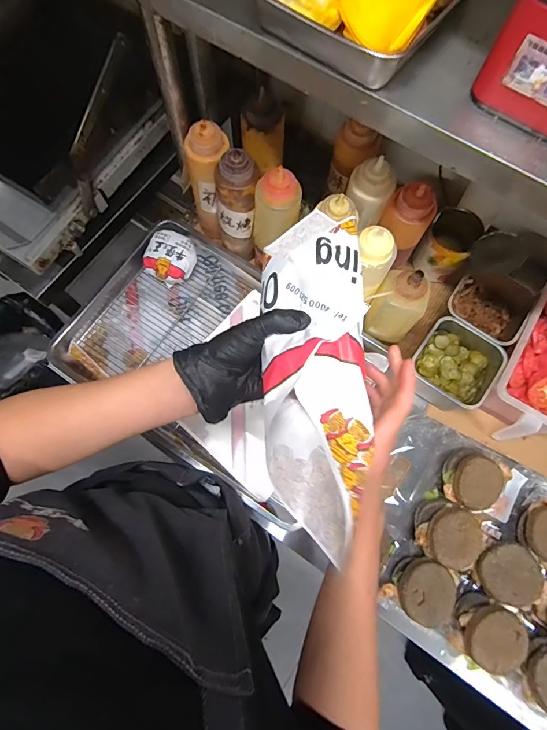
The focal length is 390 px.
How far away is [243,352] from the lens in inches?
14.21

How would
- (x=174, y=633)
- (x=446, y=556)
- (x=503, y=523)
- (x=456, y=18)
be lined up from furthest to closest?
(x=503, y=523) → (x=446, y=556) → (x=456, y=18) → (x=174, y=633)

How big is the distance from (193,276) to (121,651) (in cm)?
70.7

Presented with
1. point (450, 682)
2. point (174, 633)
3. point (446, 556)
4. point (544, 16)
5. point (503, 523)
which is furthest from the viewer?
point (450, 682)

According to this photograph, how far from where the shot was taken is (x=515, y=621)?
0.623 m

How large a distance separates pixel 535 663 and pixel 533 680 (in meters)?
0.023

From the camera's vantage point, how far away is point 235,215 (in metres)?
0.709

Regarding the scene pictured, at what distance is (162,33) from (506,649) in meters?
1.036

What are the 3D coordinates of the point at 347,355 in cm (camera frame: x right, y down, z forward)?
(6.1, -0.8, 32.5)

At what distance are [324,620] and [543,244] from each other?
2.793 feet

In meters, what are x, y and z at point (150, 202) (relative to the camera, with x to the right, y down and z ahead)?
(-0.273, -0.360, 0.875)

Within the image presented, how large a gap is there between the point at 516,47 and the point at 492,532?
2.360 ft

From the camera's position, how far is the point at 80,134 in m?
0.662

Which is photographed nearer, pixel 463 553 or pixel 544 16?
pixel 544 16

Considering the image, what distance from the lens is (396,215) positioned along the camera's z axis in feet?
2.096

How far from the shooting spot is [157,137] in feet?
2.697

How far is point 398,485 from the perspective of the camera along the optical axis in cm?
73.2

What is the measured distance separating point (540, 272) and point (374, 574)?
79.8 centimetres

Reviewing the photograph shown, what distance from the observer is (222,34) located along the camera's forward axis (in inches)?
18.70

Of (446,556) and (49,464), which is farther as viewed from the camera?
(446,556)

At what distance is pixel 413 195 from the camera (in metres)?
0.614

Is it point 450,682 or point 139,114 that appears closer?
point 139,114

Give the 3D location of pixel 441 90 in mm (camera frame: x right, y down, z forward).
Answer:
(199, -325, 467)
